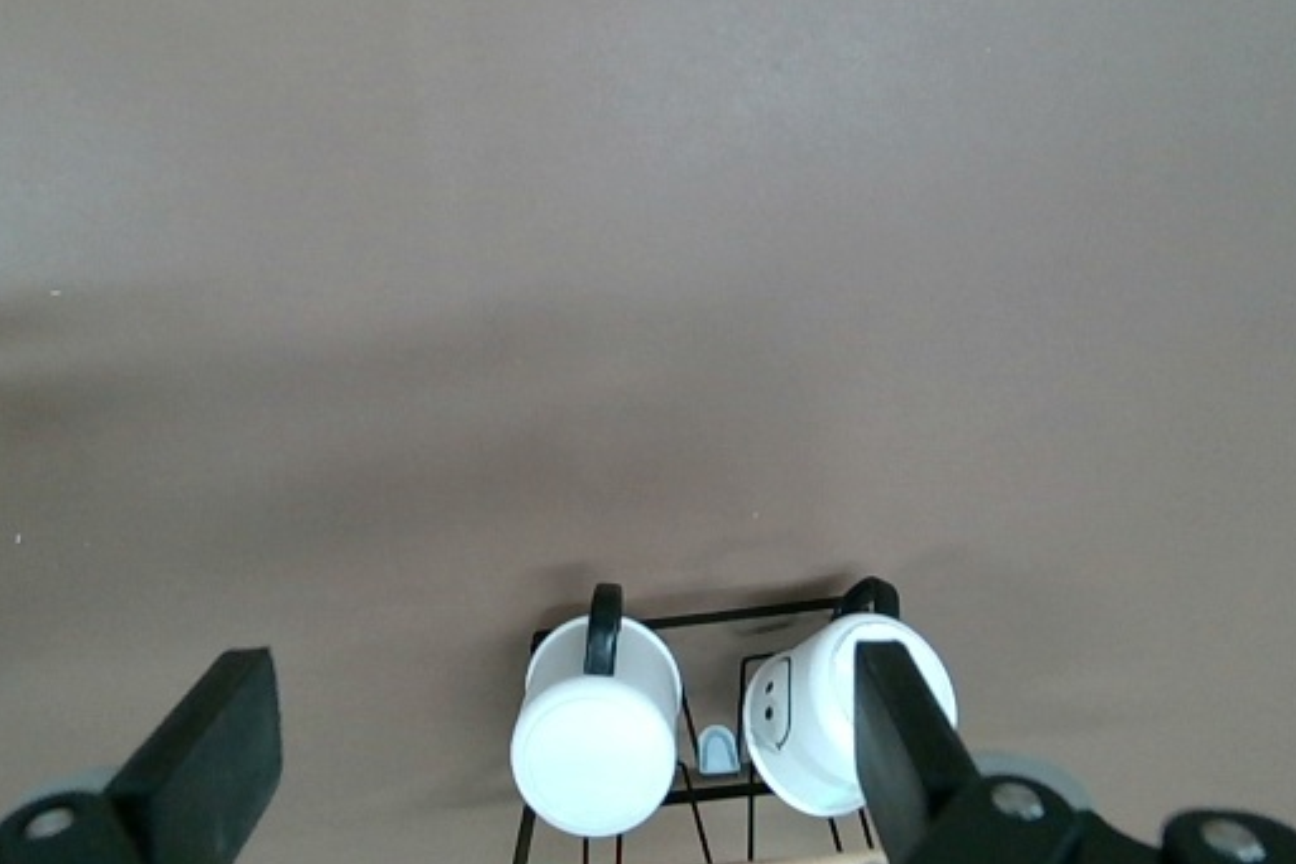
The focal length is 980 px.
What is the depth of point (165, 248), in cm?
63.1
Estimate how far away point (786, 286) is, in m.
0.625
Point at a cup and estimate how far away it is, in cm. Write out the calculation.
Location: (594, 731)
Edges: (527, 695), (673, 727)
Size in the image = √((673 − 527)² + (727 − 695)²) = 149 px
Physical size ≈ 7.9 cm
Distance from the camera = focal length × physical size ÷ size in the image = 980 × 7.9 ÷ 149 = 52.0 cm
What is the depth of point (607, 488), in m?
0.648
